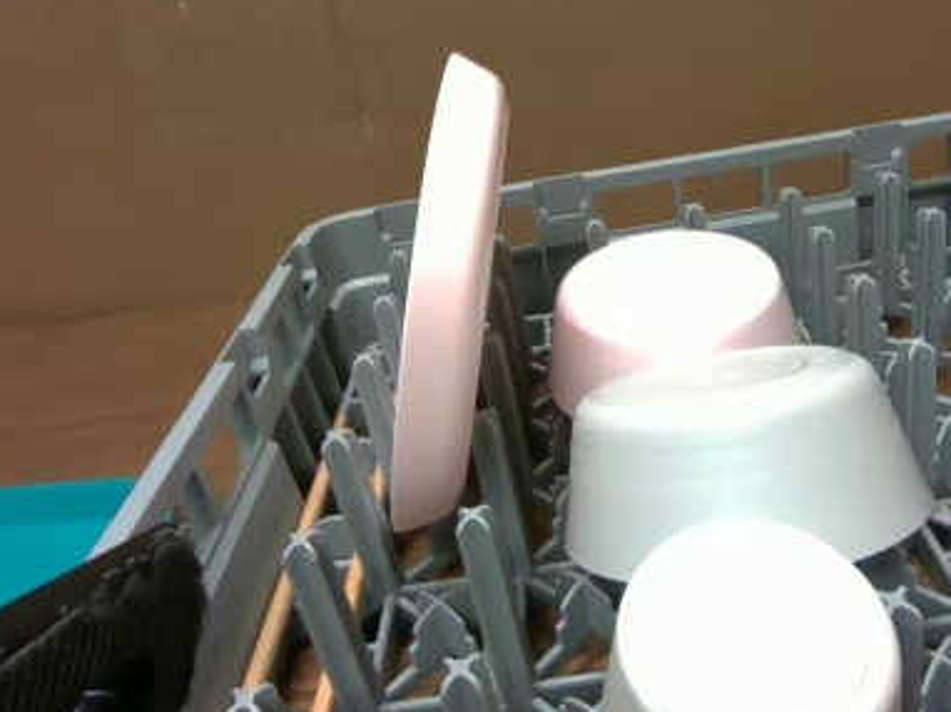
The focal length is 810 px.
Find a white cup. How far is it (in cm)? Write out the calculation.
Location: (755, 638)
Opposite edges: (618, 622), (890, 622)
Apparent size = 890 - 618 = 272 px
Real size ≈ 5.4 cm
Depth = focal length * real size / apparent size = 810 * 5.4 / 272 = 16.1 cm
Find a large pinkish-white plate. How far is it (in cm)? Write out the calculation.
Location: (456, 222)
Opposite edges: (420, 524), (474, 64)
Apparent size = sqrt((474 - 420)^2 + (524 - 64)^2) = 463 px
Real size ≈ 15.6 cm
Depth = focal length * real size / apparent size = 810 * 15.6 / 463 = 27.3 cm
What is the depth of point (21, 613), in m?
0.070
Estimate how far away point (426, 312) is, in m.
0.244
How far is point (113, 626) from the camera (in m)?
0.078
